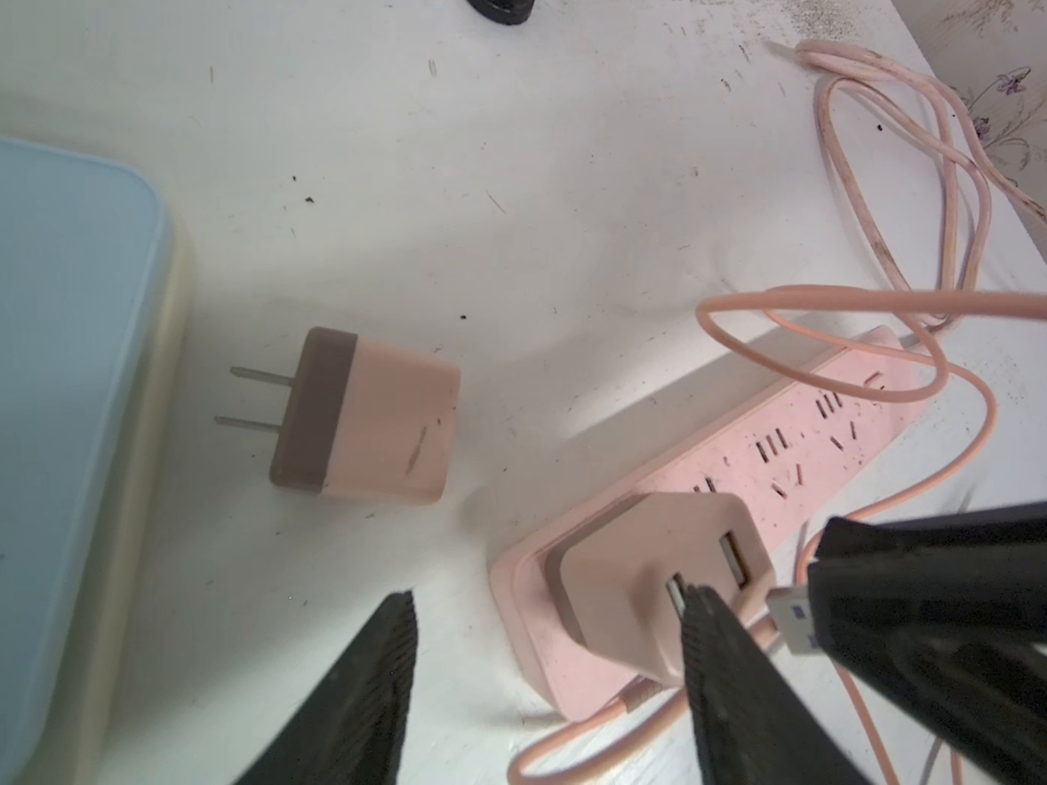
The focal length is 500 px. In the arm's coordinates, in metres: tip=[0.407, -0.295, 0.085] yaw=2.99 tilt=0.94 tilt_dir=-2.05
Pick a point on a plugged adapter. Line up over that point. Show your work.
Plugged adapter: at (629, 588)
Where the gripper would land: (458, 593)
Offset right in the picture ≈ 0.020 m
Offset up in the picture ≈ 0.003 m
Picture right, in the arm's axes = (cos(yaw), sin(yaw)) = (cos(2.99), sin(2.99)) = (-0.989, 0.151)
Picture up, in the arm's axes = (-sin(yaw), cos(yaw)) = (-0.151, -0.989)
Move = offset right × picture right + offset up × picture up = 0.020 × (-0.989, 0.151) + 0.003 × (-0.151, -0.989) = (-0.020, 0.000) m
Goal = tip + move = (0.407, -0.295) + (-0.020, 0.000) = (0.387, -0.295) m
Length of the move = √((-0.020)² + 0.000²) = 0.02000 m
Already lined up (within 0.02 m)? 0.02000 ≥ 0.02, so no
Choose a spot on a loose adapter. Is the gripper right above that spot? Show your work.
Loose adapter: at (374, 425)
Where the gripper would land: (458, 593)
Offset right in the picture ≈ -0.033 m
Offset up in the picture ≈ 0.040 m
Picture right, in the arm's axes = (cos(yaw), sin(yaw)) = (cos(2.99), sin(2.99)) = (-0.989, 0.151)
Picture up, in the arm's axes = (-sin(yaw), cos(yaw)) = (-0.151, -0.989)
Move = offset right × picture right + offset up × picture up = -0.033 × (-0.989, 0.151) + 0.040 × (-0.151, -0.989) = (0.027, -0.045) m
Goal = tip + move = (0.407, -0.295) + (0.027, -0.045) = (0.434, -0.340) m
Length of the move = √(0.027² + (-0.045)²) = 0.052 m
Lined up (within 0.02 m)? 0.052 ≥ 0.02, so no
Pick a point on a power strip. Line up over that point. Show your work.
Power strip: at (737, 462)
Where the gripper would land: (458, 593)
Offset right in the picture ≈ 0.094 m
Offset up in the picture ≈ 0.040 m
Picture right, in the arm's axes = (cos(yaw), sin(yaw)) = (cos(2.99), sin(2.99)) = (-0.989, 0.151)
Picture up, in the arm's axes = (-sin(yaw), cos(yaw)) = (-0.151, -0.989)
Move = offset right × picture right + offset up × picture up = 0.094 × (-0.989, 0.151) + 0.040 × (-0.151, -0.989) = (-0.099, -0.025) m
Goal = tip + move = (0.407, -0.295) + (-0.099, -0.025) = (0.308, -0.320) m
Length of the move = √((-0.099)² + (-0.025)²) = 0.102 m
Already lined up (within 0.02 m)? 0.102 ≥ 0.02, so no
